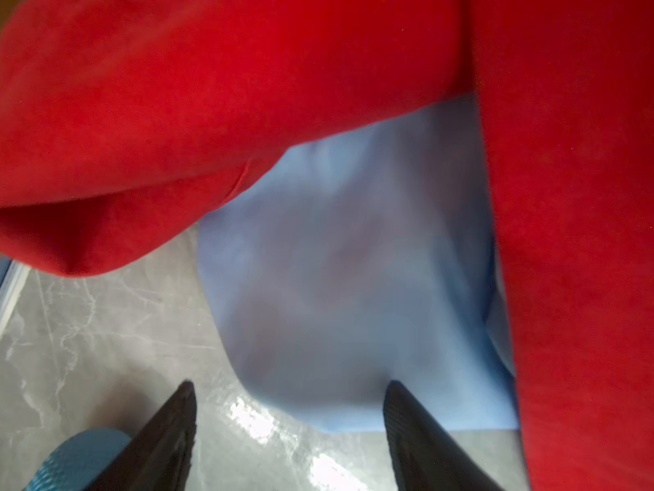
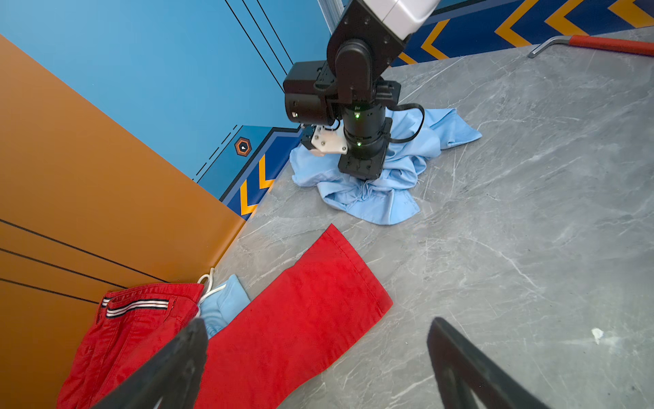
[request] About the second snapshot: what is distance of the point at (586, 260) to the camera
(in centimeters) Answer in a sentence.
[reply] The image puts the point at (586, 260) at a depth of 25 cm.
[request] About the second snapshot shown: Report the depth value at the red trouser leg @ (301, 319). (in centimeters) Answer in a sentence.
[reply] The red trouser leg @ (301, 319) appears at a camera distance of 37 cm.
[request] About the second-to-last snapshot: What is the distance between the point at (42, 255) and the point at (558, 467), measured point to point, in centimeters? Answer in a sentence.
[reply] Measured in 3D, the distance from the point at (42, 255) to the point at (558, 467) is 18 cm.
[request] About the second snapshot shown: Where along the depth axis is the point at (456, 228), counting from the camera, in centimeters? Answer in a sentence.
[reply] The image puts the point at (456, 228) at a depth of 34 cm.
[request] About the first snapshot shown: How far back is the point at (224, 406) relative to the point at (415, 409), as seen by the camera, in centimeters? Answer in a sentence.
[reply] The difference in camera distance, the point at (224, 406) minus the point at (415, 409), is 5 cm.
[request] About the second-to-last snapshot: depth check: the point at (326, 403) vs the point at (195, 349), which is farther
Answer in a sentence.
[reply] Comparing how far the point at (326, 403) and the point at (195, 349) are from the camera, the farther is the point at (195, 349).
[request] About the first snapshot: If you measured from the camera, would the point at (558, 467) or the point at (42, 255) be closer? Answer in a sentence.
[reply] Of the point at (42, 255) and the point at (558, 467), the one nearer the lens is the point at (42, 255).
